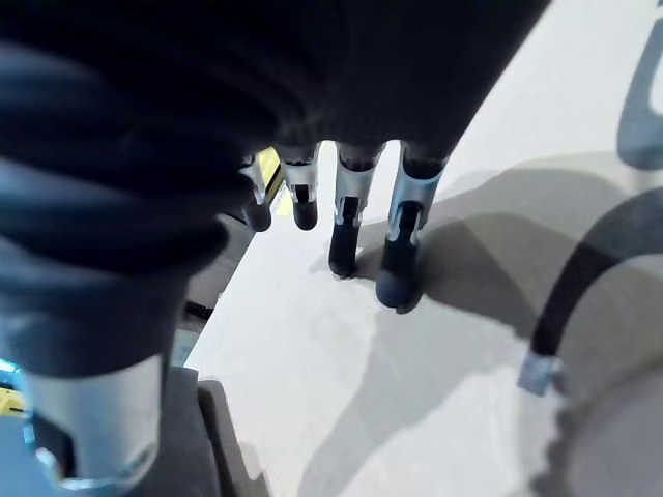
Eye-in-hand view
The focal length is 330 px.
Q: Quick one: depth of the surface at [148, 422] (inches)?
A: 3.2 in
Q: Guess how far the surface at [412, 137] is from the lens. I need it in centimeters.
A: 8.4 cm
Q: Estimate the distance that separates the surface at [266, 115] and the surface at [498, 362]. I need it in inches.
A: 3.7 in
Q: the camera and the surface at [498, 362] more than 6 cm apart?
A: yes
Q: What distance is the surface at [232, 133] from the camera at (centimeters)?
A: 5.6 cm
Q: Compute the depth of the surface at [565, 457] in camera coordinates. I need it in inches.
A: 3.1 in
